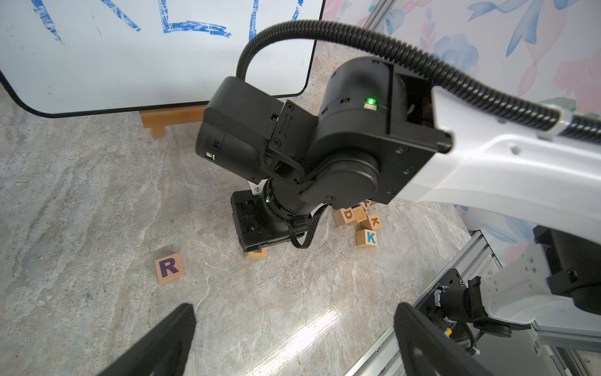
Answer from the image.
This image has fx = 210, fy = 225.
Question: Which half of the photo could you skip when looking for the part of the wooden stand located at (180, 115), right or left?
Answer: Right.

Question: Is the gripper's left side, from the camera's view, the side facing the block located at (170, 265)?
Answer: Yes.

